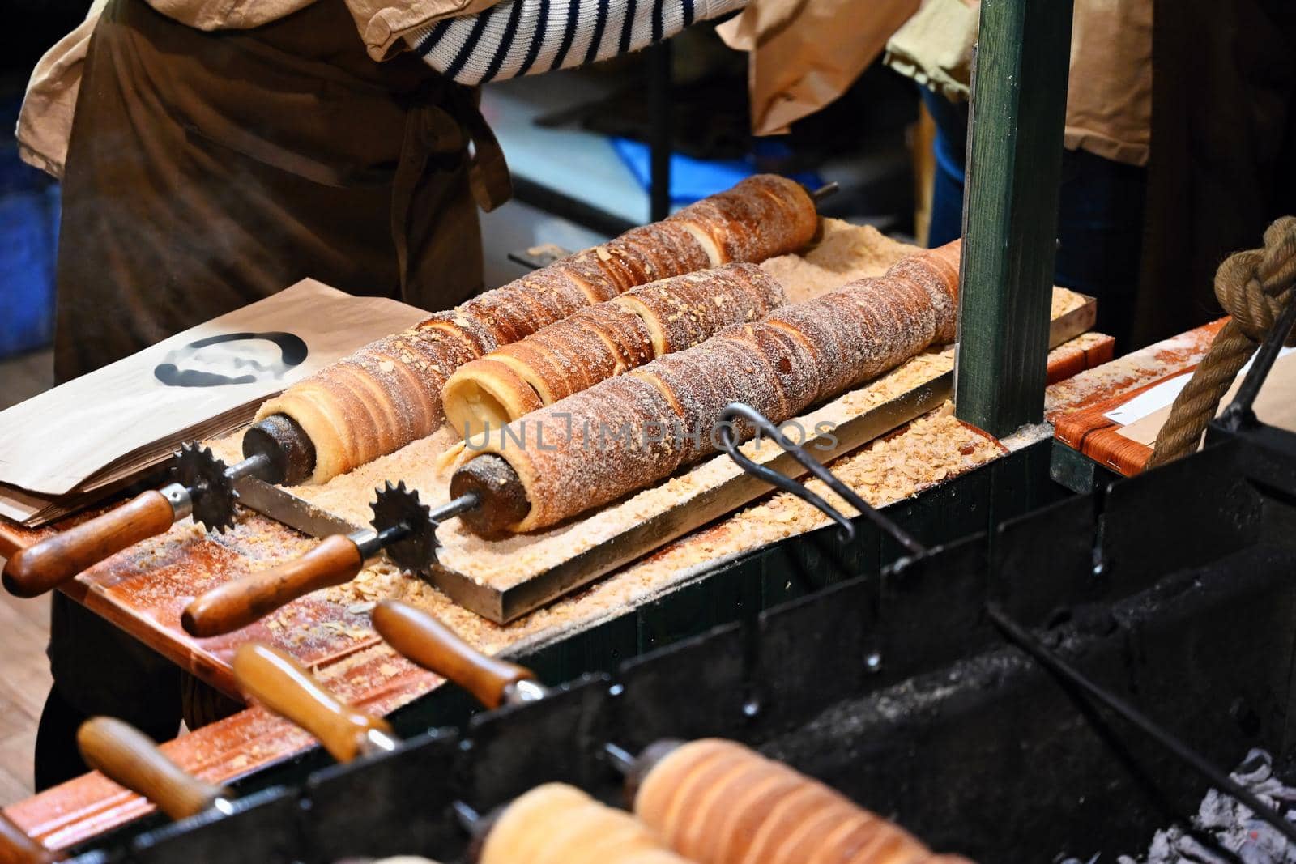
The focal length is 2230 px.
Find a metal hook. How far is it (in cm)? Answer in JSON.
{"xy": [813, 469], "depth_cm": 122.6}
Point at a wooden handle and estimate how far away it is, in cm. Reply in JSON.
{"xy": [272, 589], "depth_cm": 127.4}
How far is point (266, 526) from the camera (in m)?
1.463
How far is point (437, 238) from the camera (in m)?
1.874
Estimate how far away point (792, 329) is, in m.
1.533
